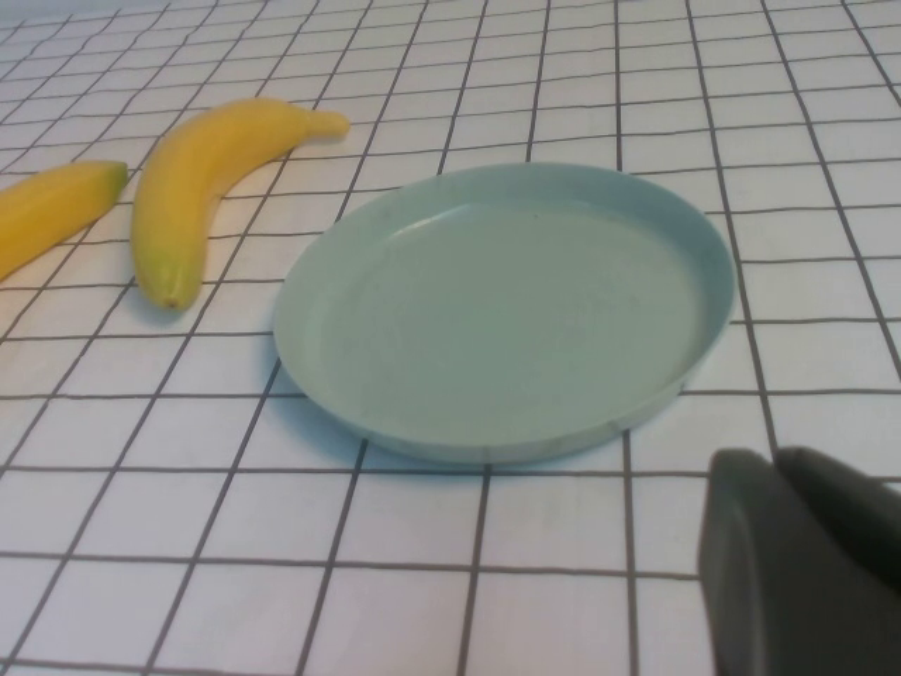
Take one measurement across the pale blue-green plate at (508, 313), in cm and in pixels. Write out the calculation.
True size ≈ 18.7 cm
Opposite edges: (274, 334), (736, 292)
Size in the image = sqrt((736 - 274)^2 + (334 - 292)^2) = 464 px
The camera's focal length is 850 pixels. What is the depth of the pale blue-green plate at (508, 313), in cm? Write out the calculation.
Distance from the camera = focal length * true size / size in the image = 850 * 18.7 / 464 = 34.3 cm
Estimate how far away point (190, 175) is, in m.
0.432
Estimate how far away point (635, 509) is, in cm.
28.4
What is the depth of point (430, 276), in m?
0.396
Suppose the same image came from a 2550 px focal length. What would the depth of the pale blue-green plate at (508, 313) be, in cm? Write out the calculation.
Distance from the camera = focal length * true size / size in the image = 2550 * 18.7 / 464 = 102.8 cm
